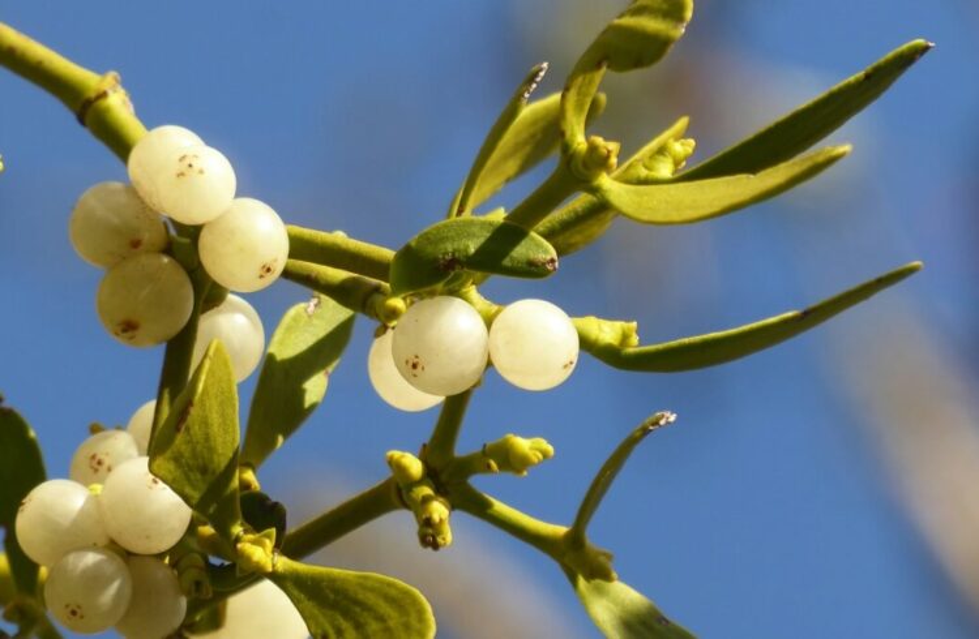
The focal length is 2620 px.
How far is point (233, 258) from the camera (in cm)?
23.5
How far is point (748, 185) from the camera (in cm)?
21.5
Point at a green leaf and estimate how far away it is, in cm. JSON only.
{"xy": [738, 335], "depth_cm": 22.5}
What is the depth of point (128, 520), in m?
0.236
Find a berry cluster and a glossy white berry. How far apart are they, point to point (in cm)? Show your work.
Berry cluster: pixel (142, 240), depth: about 24.3 cm
Glossy white berry: pixel (440, 346), depth: about 22.8 cm
Offset across the image: about 3.0 cm
Depth offset = 24.3 - 22.8 = 1.5 cm
Straight-line distance = sqrt(offset across the image^2 + depth offset^2) = sqrt(3.0^2 + 1.5^2) = 3.4 cm
